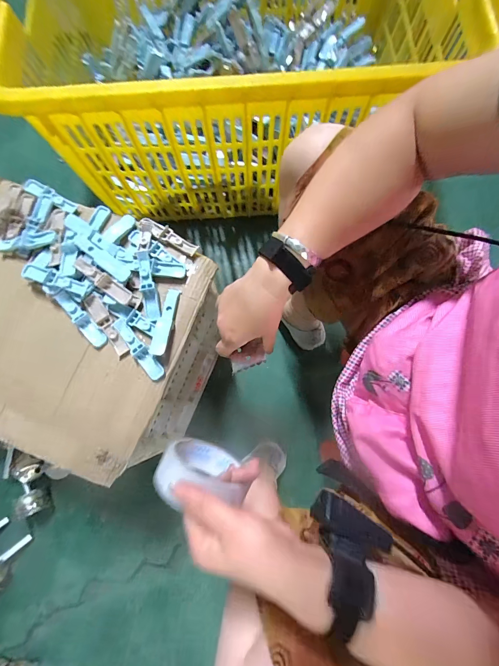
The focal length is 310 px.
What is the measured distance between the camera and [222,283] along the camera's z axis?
0.799m

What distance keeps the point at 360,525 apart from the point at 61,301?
1.505 ft

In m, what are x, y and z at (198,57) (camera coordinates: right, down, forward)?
(-0.115, -0.625, 0.695)

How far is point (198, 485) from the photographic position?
260 millimetres

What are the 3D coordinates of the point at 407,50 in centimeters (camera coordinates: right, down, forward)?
(37.0, -66.1, 71.7)

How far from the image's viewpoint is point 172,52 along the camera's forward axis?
853 millimetres

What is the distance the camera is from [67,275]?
43.5 centimetres

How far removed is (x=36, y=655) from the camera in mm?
611

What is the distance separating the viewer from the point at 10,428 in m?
0.406

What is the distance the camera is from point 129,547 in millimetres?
665

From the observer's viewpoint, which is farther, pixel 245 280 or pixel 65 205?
pixel 65 205

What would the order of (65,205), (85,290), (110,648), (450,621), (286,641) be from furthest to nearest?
(110,648)
(65,205)
(85,290)
(286,641)
(450,621)

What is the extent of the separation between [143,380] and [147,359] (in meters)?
0.030

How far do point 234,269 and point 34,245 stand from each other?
0.451 meters

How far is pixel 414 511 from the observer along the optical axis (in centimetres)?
30.0

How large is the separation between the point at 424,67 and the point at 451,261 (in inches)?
11.06

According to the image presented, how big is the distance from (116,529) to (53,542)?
135 millimetres

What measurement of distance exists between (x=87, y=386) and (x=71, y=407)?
0.117 feet

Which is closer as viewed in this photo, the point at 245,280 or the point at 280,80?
the point at 245,280

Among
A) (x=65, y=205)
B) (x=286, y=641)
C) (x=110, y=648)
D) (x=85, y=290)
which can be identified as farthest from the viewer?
(x=110, y=648)

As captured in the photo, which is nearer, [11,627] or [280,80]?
[280,80]

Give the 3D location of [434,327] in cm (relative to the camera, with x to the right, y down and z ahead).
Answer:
(17.9, -0.5, 29.6)

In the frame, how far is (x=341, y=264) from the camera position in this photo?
38.6 cm
